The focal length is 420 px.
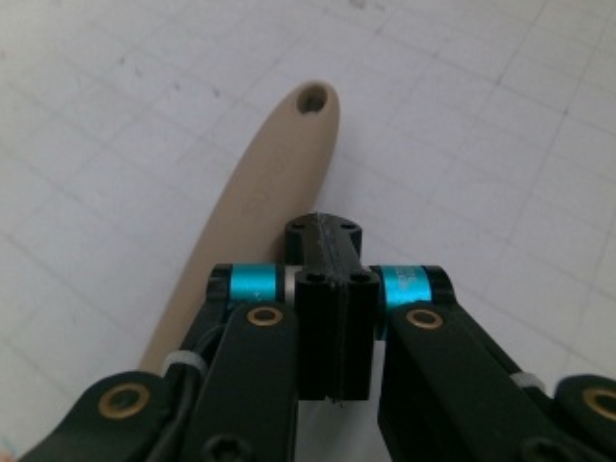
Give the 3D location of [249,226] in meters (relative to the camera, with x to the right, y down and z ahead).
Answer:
(-0.013, -0.001, 0.094)

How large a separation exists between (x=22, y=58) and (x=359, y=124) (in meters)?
0.125

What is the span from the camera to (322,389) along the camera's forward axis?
2.99 inches

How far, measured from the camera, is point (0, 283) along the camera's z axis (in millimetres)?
107

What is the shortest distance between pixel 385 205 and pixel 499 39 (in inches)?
3.59

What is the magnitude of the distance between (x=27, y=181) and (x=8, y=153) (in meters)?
0.014

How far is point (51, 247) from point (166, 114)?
5.6 centimetres

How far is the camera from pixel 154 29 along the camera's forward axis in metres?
0.157

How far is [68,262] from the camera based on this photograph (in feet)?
0.366

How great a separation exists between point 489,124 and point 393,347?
107mm

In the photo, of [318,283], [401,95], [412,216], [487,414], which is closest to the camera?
[487,414]

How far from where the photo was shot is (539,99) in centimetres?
15.2

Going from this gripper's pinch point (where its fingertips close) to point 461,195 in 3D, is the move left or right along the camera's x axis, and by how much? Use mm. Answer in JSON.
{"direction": "right", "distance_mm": 45}

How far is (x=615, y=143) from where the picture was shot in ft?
0.474

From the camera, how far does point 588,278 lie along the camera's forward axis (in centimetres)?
12.1

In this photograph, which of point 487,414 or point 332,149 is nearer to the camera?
point 487,414

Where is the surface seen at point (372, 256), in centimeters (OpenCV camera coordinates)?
(1.8, 0.7, 11.8)

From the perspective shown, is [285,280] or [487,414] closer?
[487,414]

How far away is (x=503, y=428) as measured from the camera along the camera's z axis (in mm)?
48

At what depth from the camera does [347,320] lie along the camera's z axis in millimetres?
72

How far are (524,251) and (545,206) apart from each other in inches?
0.71

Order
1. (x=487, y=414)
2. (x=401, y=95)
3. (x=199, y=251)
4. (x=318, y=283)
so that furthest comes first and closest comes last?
(x=401, y=95), (x=199, y=251), (x=318, y=283), (x=487, y=414)

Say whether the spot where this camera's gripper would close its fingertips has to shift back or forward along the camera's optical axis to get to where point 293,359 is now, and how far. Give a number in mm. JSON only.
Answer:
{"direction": "back", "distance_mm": 57}

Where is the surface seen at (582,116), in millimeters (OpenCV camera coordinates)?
(94, -39, 149)

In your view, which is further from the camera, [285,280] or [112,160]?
[112,160]

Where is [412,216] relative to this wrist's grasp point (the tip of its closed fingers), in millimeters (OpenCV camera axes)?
(29, -12, 12)

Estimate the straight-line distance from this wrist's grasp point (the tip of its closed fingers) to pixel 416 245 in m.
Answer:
0.030
